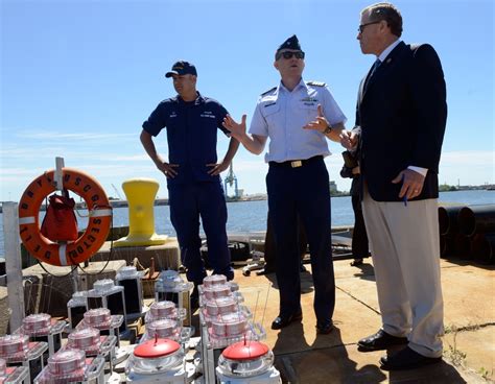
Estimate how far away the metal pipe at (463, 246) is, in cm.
500.4
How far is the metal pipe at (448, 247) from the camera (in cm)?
516.8
